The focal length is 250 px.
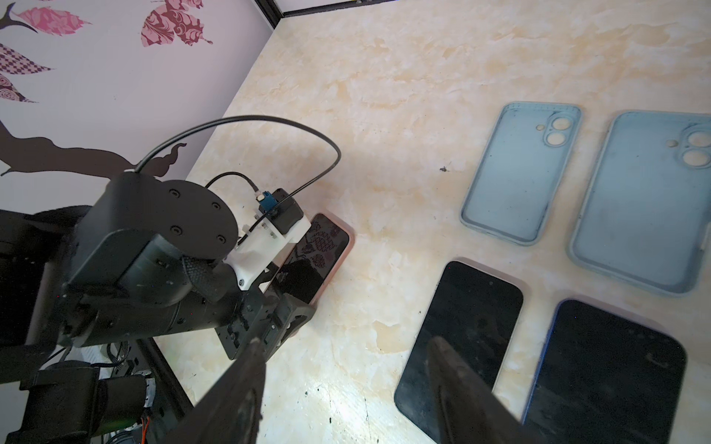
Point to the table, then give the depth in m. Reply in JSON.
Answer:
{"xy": [384, 96], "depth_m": 0.390}

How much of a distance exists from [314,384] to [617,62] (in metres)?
0.463

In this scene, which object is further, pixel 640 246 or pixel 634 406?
pixel 640 246

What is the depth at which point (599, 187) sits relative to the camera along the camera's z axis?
9.06 inches

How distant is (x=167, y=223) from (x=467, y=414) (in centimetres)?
15.5

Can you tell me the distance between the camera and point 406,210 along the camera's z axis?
12.13 inches

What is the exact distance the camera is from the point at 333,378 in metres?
0.277

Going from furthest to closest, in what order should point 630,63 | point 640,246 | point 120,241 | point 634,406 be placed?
point 630,63, point 640,246, point 634,406, point 120,241

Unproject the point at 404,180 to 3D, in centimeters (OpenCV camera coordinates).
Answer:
(7.8, -3.7, 32.4)

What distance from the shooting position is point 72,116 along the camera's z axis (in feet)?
1.516

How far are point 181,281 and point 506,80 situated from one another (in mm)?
391

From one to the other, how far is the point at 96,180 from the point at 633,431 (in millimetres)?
811

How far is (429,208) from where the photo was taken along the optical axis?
29.6 centimetres

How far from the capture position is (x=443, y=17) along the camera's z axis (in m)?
0.394

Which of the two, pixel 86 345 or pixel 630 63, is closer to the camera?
pixel 86 345

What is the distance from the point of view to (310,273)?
32.6 centimetres

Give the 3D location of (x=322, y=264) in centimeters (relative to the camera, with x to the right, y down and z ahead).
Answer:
(-3.0, 6.5, 32.2)

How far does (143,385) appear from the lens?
367 millimetres
